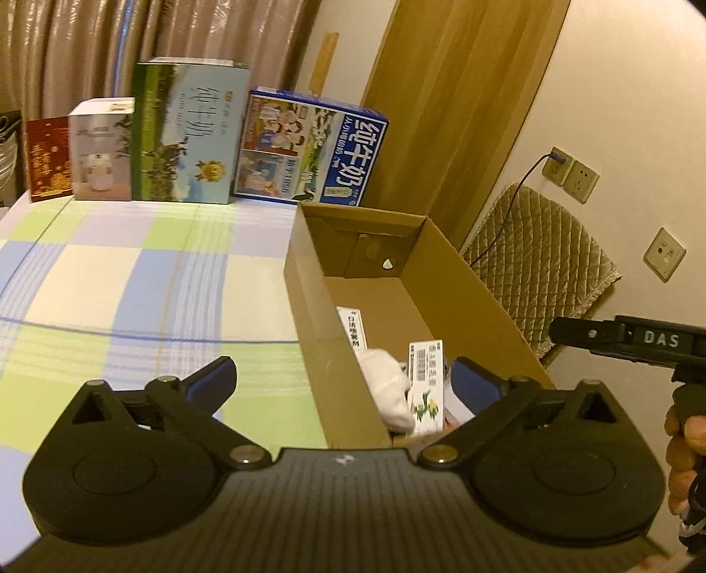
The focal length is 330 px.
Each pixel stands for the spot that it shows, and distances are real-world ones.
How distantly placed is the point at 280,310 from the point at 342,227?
149mm

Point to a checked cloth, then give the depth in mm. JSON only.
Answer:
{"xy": [133, 273], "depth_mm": 411}

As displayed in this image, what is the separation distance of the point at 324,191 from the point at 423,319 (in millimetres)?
344

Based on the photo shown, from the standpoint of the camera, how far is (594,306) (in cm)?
60.7

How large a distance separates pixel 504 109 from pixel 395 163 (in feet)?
1.217

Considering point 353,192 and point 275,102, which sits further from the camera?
point 353,192

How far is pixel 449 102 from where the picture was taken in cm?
70.9

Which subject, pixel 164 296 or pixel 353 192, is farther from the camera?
pixel 353 192

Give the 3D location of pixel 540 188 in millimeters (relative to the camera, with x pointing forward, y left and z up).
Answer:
(778, -543, 256)

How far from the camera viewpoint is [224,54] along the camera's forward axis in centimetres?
107.8

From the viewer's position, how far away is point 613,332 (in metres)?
0.145

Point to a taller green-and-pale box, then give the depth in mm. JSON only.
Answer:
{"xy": [190, 132], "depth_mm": 493}

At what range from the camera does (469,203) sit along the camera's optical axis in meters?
0.962

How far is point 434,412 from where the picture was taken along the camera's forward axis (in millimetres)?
312

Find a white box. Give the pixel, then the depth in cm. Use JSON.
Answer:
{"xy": [102, 150], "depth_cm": 44.5}

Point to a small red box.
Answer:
(49, 159)

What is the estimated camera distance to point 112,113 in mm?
411

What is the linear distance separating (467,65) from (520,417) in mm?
848

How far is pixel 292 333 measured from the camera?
16.79 inches

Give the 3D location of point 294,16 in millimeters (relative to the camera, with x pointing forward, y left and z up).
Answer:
(1054, 213, 1111)
